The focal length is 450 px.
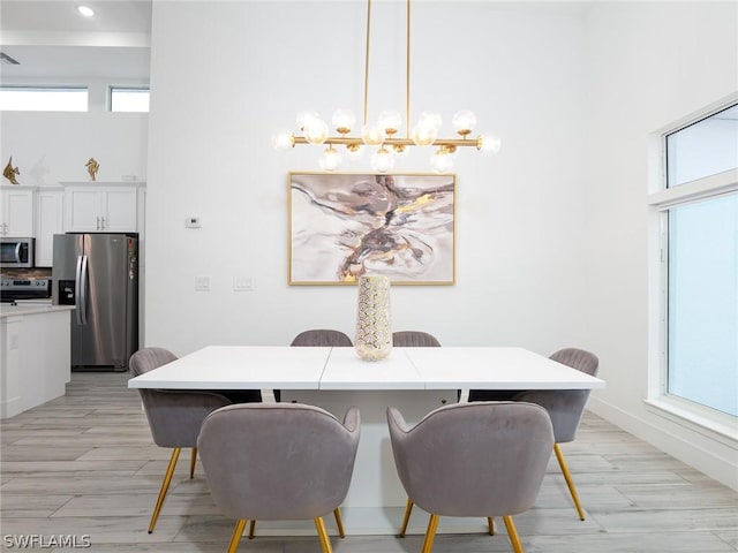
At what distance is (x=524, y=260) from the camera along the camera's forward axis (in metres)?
4.14

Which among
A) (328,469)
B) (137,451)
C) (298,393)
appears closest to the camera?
(328,469)

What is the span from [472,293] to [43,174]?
5.67m

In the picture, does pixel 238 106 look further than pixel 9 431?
Yes

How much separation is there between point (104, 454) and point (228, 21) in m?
3.67

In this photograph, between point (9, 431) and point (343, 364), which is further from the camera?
point (9, 431)

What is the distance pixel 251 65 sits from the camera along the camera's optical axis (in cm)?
409

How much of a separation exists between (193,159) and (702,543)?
428 centimetres

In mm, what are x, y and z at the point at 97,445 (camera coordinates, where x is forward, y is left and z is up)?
(3119, 1865, -1160)

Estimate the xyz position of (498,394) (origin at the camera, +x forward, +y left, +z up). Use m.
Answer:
(2.32, -0.66, -0.60)

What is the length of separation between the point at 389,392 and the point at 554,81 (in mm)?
3496

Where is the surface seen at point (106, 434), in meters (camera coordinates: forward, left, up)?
(3.32, 1.92, -1.16)

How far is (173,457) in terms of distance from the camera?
2.15 meters

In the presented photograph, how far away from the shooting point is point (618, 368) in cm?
365

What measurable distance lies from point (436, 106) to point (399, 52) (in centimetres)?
59

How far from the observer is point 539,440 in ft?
4.58

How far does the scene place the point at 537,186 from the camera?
13.6 feet

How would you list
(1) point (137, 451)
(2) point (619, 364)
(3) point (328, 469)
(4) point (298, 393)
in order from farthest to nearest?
(2) point (619, 364)
(1) point (137, 451)
(4) point (298, 393)
(3) point (328, 469)

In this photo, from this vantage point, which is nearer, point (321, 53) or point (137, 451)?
point (137, 451)

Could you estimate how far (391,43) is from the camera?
162 inches

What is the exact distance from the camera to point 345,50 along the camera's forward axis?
4.11m

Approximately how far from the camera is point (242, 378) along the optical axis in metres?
1.80

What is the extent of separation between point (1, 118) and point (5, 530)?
19.5 ft
